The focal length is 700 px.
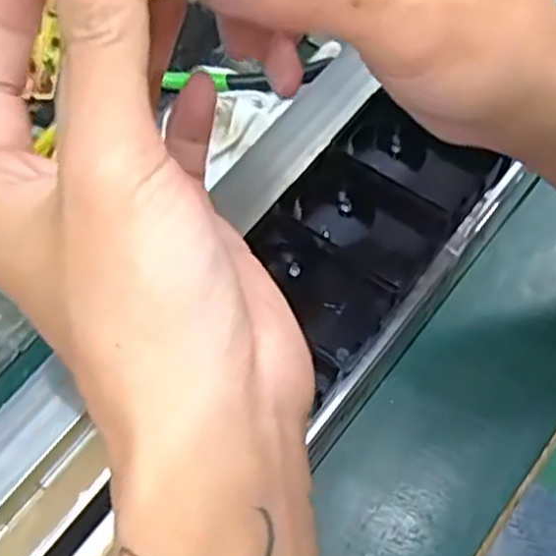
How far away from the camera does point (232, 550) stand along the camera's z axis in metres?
0.159

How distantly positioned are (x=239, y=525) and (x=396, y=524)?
18.7cm

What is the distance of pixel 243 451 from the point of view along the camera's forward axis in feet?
0.535

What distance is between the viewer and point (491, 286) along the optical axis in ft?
1.281

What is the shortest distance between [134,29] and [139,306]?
0.202ft

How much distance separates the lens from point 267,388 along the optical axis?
17.3 centimetres

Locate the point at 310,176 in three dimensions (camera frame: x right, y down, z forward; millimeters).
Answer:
(16, -46, 342)

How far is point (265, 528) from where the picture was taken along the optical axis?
0.164 meters

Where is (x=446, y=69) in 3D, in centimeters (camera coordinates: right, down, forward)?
(4.8, -5.8, 20.9)

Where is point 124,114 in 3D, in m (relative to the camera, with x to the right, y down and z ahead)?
(-0.033, -0.034, 0.159)

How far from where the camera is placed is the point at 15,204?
182mm

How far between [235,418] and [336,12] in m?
0.111

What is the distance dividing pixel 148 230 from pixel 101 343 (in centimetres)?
2.7

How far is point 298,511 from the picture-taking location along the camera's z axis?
0.174 m

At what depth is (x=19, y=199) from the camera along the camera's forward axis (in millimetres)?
181

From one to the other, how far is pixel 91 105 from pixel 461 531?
26.2cm

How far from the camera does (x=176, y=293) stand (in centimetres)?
15.6
